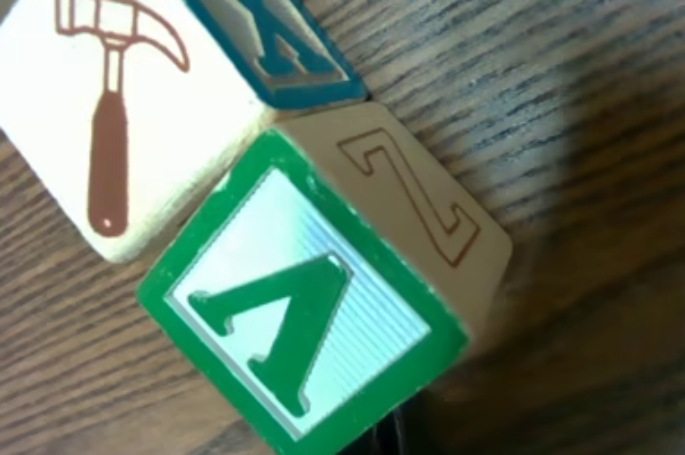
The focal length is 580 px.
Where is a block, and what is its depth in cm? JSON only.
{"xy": [316, 289], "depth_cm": 6.2}
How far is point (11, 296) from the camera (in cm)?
12.3
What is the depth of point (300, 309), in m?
0.063
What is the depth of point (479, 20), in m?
0.079
